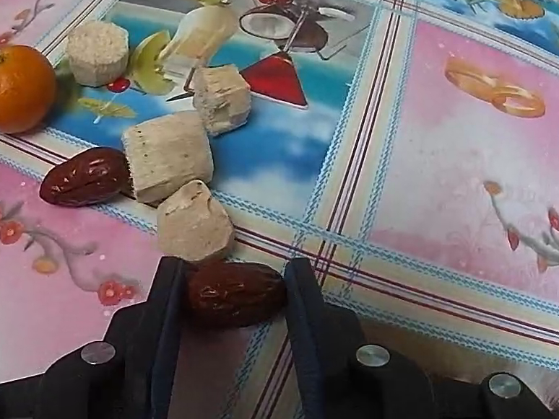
(1) The date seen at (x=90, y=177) won't move. To reach it, does the orange seen at (x=14, y=79) go up or down in the image?
Solution: down
(2) Right or left? Which way must the orange seen at (x=14, y=79) be moved for it to appear horizontally centred in the photo?
Solution: right
(3) Does the date stay within the width that fits between gripper fingers opened to 3 centimetres? Answer yes or no.
Solution: yes
